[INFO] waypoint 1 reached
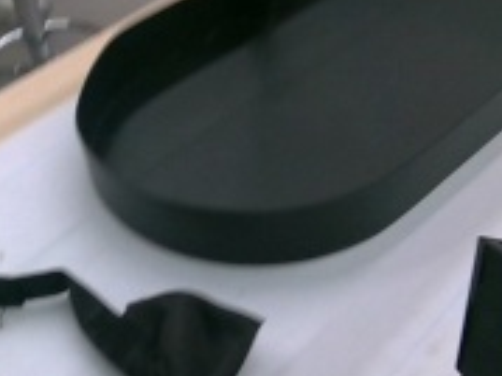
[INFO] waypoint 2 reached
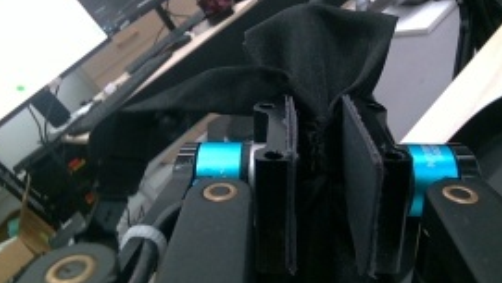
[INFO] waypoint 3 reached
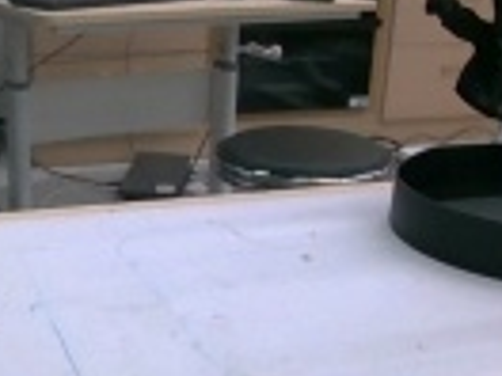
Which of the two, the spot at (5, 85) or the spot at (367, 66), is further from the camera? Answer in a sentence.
For the spot at (5, 85) versus the spot at (367, 66), the deeper object is the spot at (367, 66).
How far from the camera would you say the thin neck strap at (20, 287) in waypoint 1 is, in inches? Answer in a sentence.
The thin neck strap at (20, 287) in waypoint 1 has a depth from the camera of 8.4 inches.
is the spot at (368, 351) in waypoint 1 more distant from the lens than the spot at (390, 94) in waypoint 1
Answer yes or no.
No.
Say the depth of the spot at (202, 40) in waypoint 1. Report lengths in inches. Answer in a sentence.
The spot at (202, 40) in waypoint 1 sits 13.1 inches from the camera.
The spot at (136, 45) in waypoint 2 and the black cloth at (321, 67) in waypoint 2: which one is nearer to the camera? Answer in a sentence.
Between the spot at (136, 45) in waypoint 2 and the black cloth at (321, 67) in waypoint 2, the one that comes first in depth is the black cloth at (321, 67) in waypoint 2.
